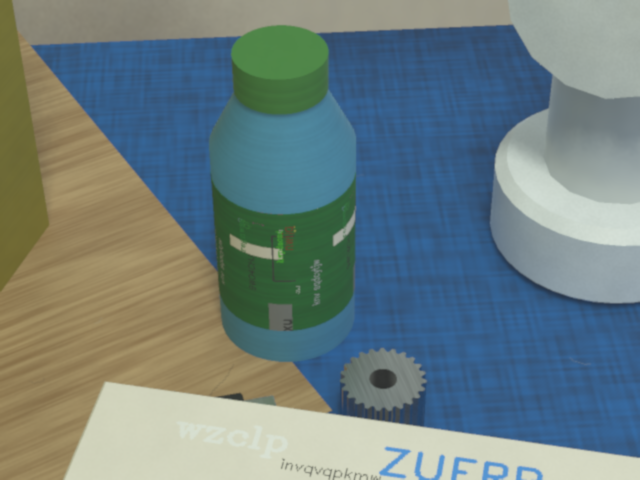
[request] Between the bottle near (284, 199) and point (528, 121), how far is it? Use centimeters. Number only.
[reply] 13
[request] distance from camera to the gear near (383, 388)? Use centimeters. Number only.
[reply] 49
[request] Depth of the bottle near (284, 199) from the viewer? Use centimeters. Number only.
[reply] 47
